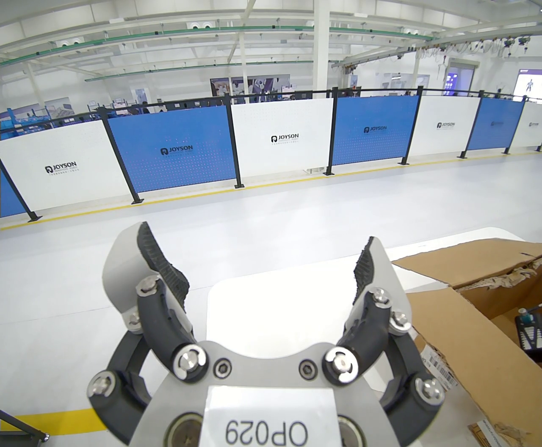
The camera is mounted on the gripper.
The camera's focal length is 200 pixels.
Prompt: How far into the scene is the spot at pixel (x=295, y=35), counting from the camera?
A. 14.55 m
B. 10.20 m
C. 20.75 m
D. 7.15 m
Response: D

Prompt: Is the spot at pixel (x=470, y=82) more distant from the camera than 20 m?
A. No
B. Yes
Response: A

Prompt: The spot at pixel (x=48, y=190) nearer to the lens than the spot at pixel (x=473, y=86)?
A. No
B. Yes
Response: B

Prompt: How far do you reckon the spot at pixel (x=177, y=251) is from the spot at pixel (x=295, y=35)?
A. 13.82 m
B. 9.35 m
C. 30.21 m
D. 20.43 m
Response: B

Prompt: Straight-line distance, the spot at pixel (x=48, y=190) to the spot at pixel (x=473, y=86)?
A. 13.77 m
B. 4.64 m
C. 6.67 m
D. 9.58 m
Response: A

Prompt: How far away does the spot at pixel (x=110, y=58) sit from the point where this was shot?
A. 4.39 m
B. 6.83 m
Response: B

